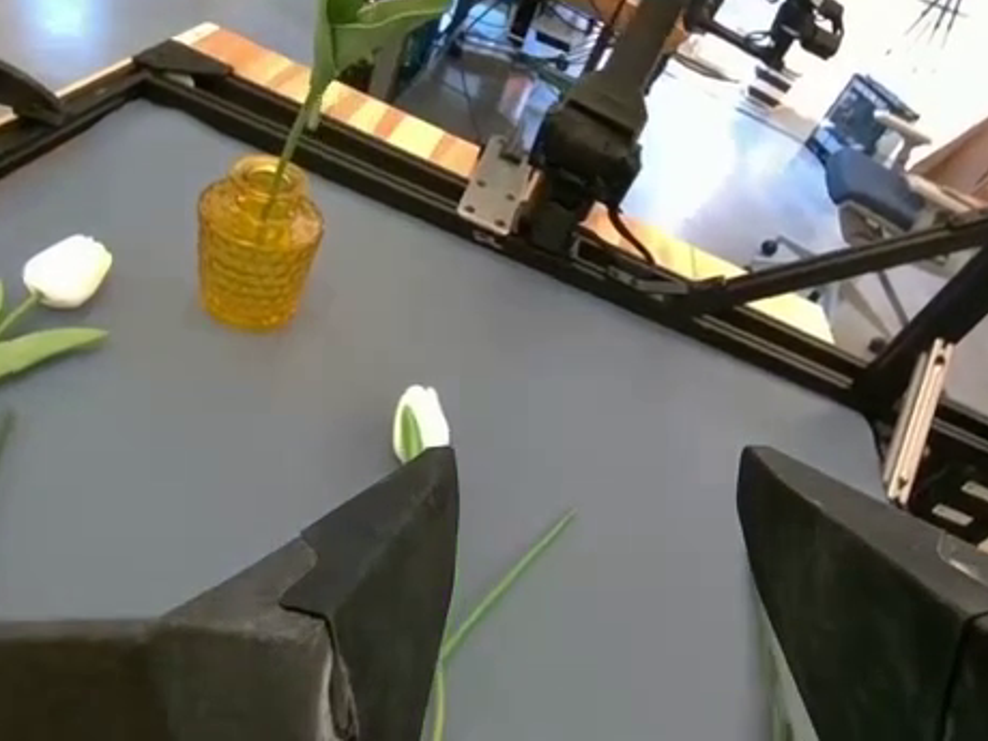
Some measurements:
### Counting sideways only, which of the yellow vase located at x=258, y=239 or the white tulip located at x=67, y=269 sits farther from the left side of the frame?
the yellow vase

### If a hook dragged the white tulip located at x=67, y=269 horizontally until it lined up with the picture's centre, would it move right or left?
right

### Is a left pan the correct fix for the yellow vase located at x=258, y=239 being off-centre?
yes

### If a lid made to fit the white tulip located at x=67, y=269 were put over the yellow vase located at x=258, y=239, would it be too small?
yes

